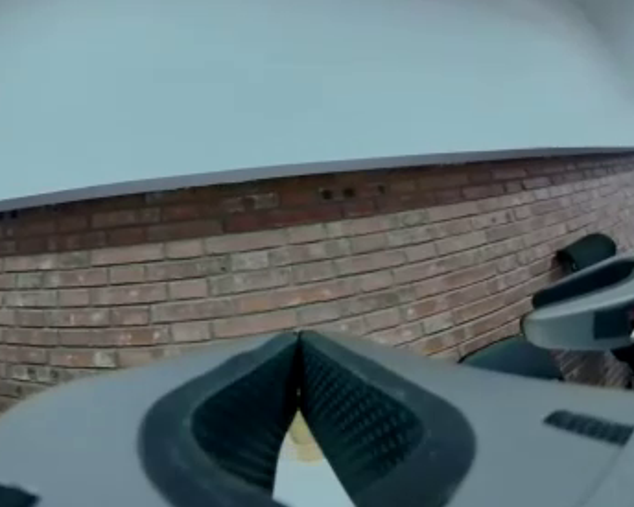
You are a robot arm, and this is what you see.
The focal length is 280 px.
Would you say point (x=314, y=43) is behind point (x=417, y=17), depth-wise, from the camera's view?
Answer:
no
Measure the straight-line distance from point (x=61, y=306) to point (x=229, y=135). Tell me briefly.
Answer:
Measured point to point, point (x=61, y=306) and point (x=229, y=135) are 70.7 cm apart.
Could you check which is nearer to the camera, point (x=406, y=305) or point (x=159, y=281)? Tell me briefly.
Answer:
Between point (x=159, y=281) and point (x=406, y=305), the nearer to the camera turns out to be point (x=159, y=281).
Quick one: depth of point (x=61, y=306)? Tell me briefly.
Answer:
The estimated depth of point (x=61, y=306) from the camera is 63.6 cm.
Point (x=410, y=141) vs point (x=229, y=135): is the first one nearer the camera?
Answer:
no
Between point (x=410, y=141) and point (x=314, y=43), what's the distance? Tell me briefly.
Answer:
Measured point to point, point (x=410, y=141) and point (x=314, y=43) are 45.8 cm apart.
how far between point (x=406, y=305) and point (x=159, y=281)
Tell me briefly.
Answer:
The real-world distance between point (x=406, y=305) and point (x=159, y=281) is approximately 72.0 cm.
